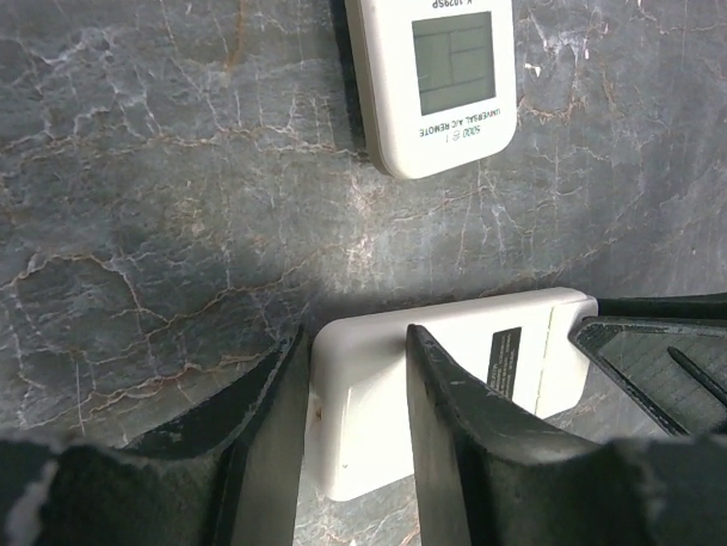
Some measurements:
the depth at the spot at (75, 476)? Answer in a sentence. Its depth is about 3.4 centimeters.
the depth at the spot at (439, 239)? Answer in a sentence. Its depth is about 17.7 centimeters.
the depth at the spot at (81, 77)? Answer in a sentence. Its depth is about 10.6 centimeters.
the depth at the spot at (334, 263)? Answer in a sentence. Its depth is about 15.4 centimeters.
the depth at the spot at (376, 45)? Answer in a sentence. Its depth is about 12.3 centimeters.
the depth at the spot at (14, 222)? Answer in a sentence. Its depth is about 10.5 centimeters.
